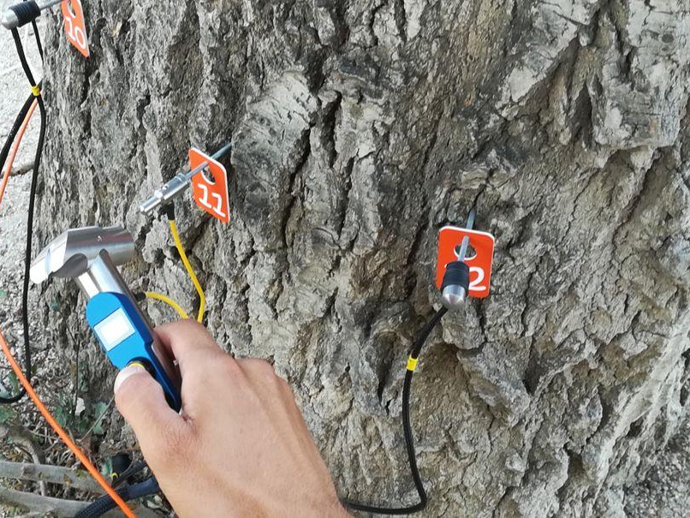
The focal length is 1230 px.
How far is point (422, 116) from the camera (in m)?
0.904
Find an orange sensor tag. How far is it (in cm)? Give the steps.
Location: (210, 188)
Edges: (195, 147), (223, 222)
Size in pixels = √((223 − 195)² + (222 − 147)²) = 80 px
Physical size ≈ 6.5 cm
Distance = focal length × physical size ÷ size in pixels = 1230 × 6.5 ÷ 80 = 99.9 cm
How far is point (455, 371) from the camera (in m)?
1.020
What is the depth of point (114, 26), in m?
1.068
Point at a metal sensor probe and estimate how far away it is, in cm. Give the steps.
Location: (458, 274)
Edges: (449, 309), (472, 209)
Size in pixels = √((472 − 449)² + (309 − 209)²) = 103 px
Physical size ≈ 7.4 cm
Distance = focal length × physical size ÷ size in pixels = 1230 × 7.4 ÷ 103 = 88.4 cm
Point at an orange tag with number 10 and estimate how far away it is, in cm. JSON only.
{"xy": [74, 20], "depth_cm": 112.4}
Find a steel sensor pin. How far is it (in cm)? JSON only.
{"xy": [32, 9], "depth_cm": 109.5}
